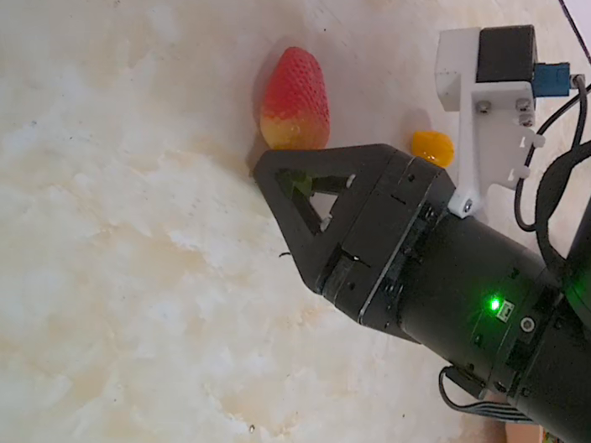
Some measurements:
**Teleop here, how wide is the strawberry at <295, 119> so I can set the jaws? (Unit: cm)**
3.3 cm

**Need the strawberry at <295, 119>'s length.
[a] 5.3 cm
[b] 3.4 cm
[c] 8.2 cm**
a

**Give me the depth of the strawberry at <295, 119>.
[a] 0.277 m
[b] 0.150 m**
a

